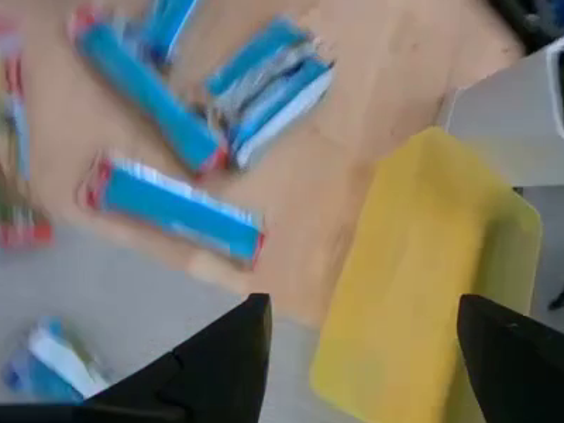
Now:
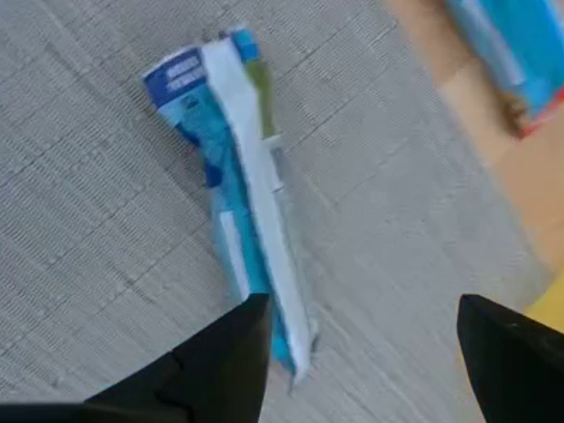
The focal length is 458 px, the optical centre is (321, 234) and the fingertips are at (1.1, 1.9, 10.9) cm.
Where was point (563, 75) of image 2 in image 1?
[251, 233]
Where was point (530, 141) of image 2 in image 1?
[260, 267]
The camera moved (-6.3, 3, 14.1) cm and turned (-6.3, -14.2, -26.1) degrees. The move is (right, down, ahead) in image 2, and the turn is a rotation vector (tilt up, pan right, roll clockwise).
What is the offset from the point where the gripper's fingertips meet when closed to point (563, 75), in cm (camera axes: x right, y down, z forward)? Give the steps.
Match in image 1: (251, 233)
Lens distortion: small
With the camera's turn undone = (251, 233) rotated by (6.3, 14.2, 26.1) degrees = (380, 179)
Disparity in x = 380 - 563 = -183 px
Pixels from centre = 380 - 321 = 59 px
Depth = (focal length * move right - pixels from centre * move ahead) / disparity = (458 * (-6.3) - 59 * 14.1) / (-183) = (-2885.4 - 831.9) / (-183) = -3717.3 / (-183) = 20.3 cm
Right of the camera = (x - centre x) * depth / focal length = (563 - 321) * 20.3 / 458 = 10.7 cm
Down from the camera = (y - centre y) * depth / focal length = (75 - 234) * 20.3 / 458 = -7.0 cm
From the fingertips = (right, down, depth) - fingertips = (10.7, -7.0, 20.3) - (1.1, 1.9, 10.9) = (9.6, -8.9, 9.4) cm
Is that point where the fingertips would close? no
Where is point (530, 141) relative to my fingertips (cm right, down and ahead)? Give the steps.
Match in image 1: (260, 267)
Lens distortion: small
With the camera's turn undone = (260, 267) rotated by (6.3, 14.2, 26.1) degrees = (373, 213)
Disparity in x = 373 - 530 = -157 px
Pixels from centre = 373 - 321 = 52 px
Depth = (focal length * move right - pixels from centre * move ahead) / disparity = (458 * (-6.3) - 52 * 14.1) / (-157) = (-2885.4 - 733.2) / (-157) = -3618.6 / (-157) = 23.0 cm
Right of the camera = (x - centre x) * depth / focal length = (530 - 321) * 23.0 / 458 = 10.5 cm
Down from the camera = (y - centre y) * depth / focal length = (141 - 234) * 23.0 / 458 = -4.7 cm
From the fingertips = (right, down, depth) - fingertips = (10.5, -4.7, 23.0) - (1.1, 1.9, 10.9) = (9.4, -6.6, 12.1) cm
Is that point where the fingertips would close? no
